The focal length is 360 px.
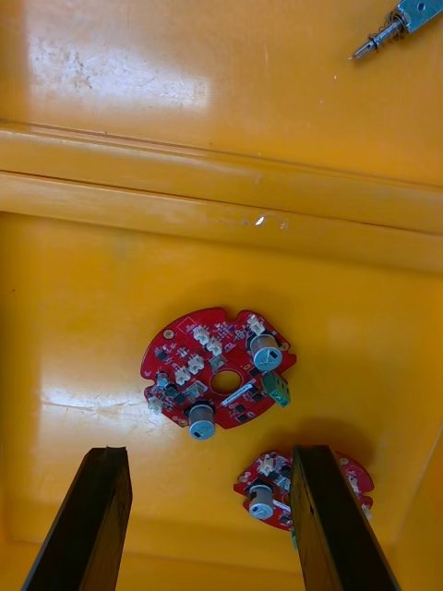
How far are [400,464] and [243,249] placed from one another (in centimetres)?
19.2

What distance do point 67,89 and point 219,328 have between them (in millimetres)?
150

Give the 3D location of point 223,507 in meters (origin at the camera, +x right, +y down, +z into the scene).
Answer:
(0.008, 0.165, 0.269)

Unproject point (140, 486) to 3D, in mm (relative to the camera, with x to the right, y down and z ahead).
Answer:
(-53, 147, 264)

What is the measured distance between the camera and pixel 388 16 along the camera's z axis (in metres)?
0.17

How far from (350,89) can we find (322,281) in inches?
3.99

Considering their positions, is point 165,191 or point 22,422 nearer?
point 165,191

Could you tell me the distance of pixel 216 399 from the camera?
0.760ft

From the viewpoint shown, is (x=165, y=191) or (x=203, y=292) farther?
(x=203, y=292)

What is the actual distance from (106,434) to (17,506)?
0.339 ft

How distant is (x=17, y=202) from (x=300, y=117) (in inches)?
5.55

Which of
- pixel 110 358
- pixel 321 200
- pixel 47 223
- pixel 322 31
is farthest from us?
pixel 110 358

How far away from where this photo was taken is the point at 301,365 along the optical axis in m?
0.23

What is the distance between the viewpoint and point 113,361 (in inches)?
9.10

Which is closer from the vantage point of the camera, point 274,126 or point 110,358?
point 274,126

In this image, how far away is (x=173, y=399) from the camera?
0.23 meters

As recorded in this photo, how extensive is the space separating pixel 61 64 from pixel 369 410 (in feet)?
0.89

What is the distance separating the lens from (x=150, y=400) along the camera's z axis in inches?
8.83

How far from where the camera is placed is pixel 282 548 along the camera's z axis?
0.28 meters

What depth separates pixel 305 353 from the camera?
0.744ft

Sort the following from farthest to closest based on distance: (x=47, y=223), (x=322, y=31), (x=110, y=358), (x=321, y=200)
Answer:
(x=110, y=358) → (x=47, y=223) → (x=322, y=31) → (x=321, y=200)

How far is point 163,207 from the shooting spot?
0.14 metres

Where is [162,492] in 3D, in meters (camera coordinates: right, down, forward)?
(-0.037, 0.152, 0.266)
